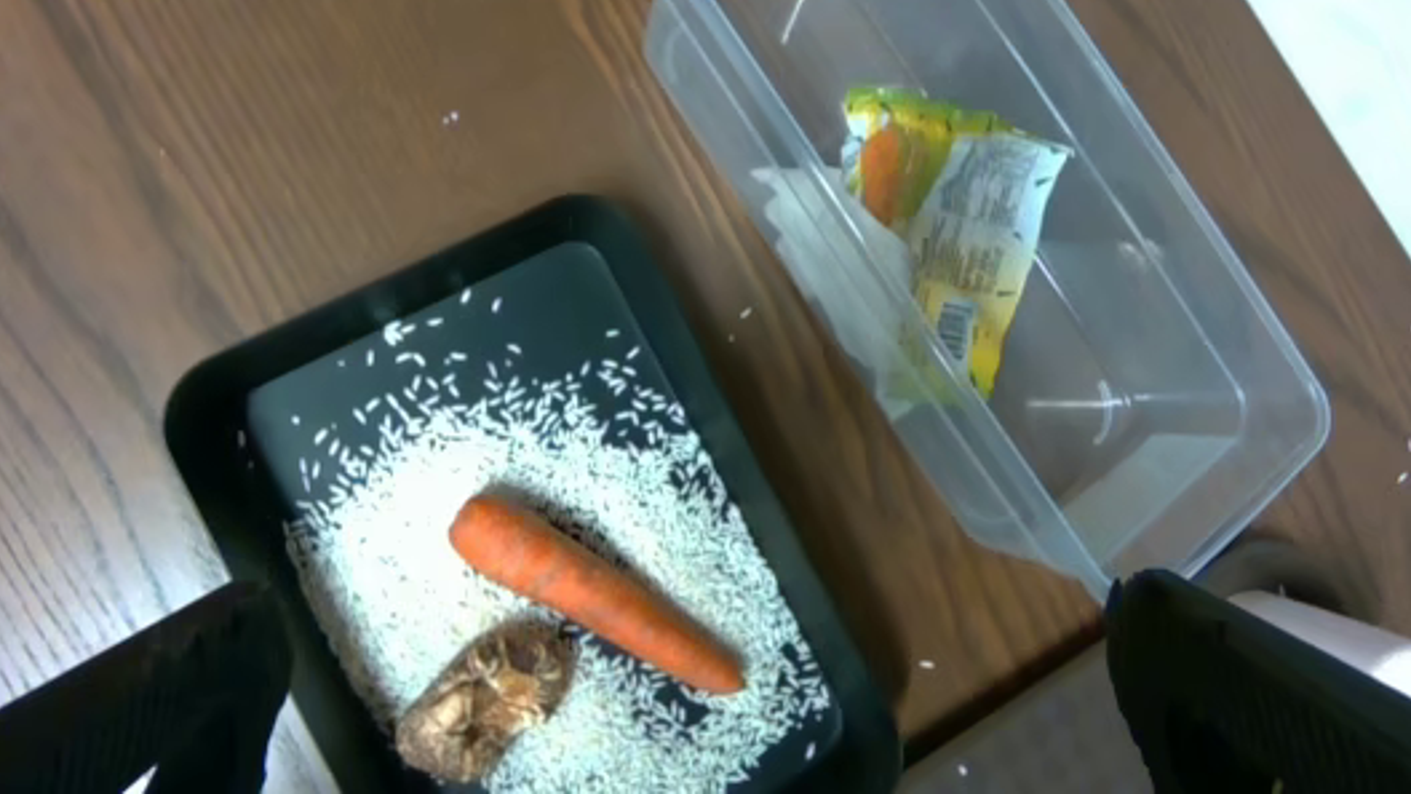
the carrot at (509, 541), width Probably around 2.5 cm.
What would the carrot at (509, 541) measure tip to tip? Somewhere around 13.2 cm.
